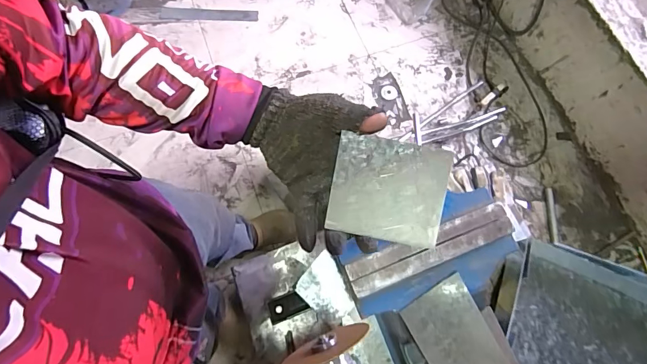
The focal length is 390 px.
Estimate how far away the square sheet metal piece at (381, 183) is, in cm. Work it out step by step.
Edge pixels: (333, 176), (445, 200)
Real size ~ 11.2 cm
Size in pixels = sqrt((445 - 333)**2 + (200 - 176)**2) = 115 px
Distance = focal length * real size / size in pixels = 390 * 11.2 / 115 = 38.0 cm
